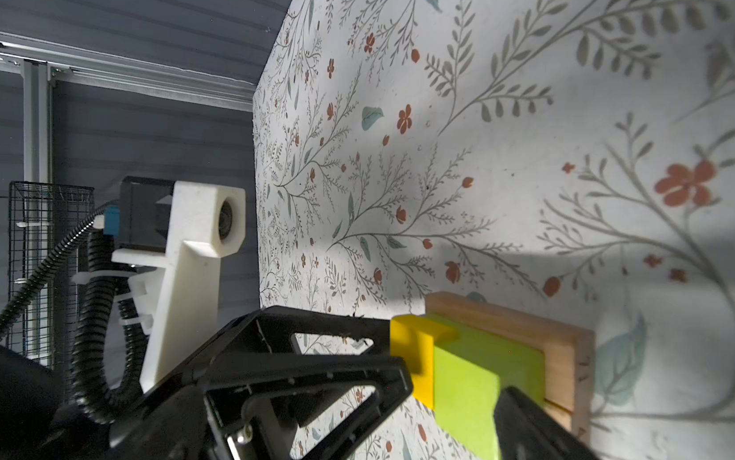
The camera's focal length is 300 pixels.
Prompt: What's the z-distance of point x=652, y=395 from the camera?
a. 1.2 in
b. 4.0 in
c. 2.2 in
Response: b. 4.0 in

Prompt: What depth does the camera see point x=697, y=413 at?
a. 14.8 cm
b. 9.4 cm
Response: b. 9.4 cm

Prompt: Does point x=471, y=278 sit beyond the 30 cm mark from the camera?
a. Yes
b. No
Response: b. No

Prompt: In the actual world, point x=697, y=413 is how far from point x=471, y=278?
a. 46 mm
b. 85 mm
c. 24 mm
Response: b. 85 mm

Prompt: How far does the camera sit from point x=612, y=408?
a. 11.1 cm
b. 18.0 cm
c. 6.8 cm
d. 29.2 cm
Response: a. 11.1 cm

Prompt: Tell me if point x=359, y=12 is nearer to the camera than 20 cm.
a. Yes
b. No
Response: b. No

